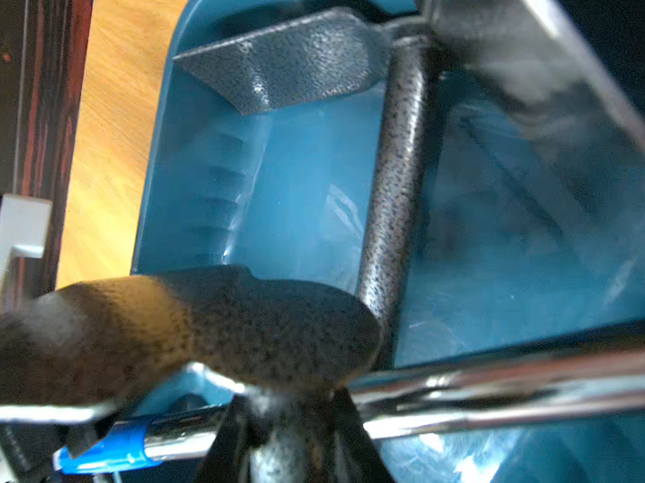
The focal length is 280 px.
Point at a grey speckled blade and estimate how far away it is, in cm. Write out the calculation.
Pixel: (314, 57)
Endpoints: (213, 88), (389, 37)
Size in pixels = sqrt((389 - 213)^2 + (88 - 37)^2) = 183 px
Actual size ≈ 9.4 cm
Distance from the camera = focal length * actual size / size in pixels = 280 * 9.4 / 183 = 14.4 cm
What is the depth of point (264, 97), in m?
0.169
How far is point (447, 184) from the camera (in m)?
0.145
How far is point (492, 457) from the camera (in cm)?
14.4
